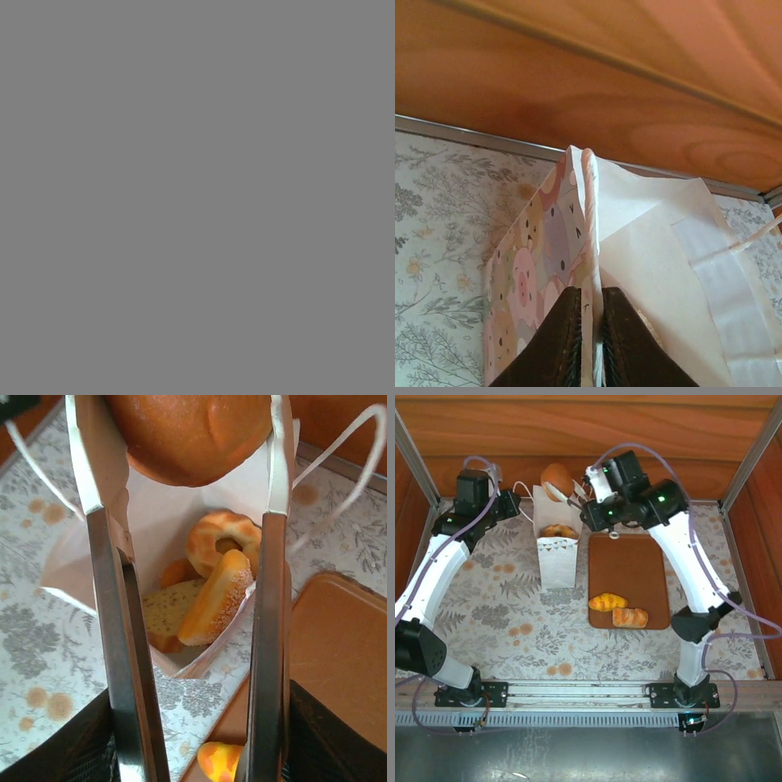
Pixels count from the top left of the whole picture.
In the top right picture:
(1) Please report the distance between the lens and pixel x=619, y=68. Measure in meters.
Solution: 0.447 metres.
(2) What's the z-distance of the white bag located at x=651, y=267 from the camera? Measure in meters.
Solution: 0.287 metres.
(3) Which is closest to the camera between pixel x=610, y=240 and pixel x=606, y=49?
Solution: Pixel x=610, y=240.
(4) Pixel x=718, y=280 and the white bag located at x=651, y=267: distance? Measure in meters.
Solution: 0.061 metres.
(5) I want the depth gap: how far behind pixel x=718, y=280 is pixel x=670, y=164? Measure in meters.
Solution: 0.437 metres.
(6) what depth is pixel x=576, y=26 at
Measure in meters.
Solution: 0.383 metres.
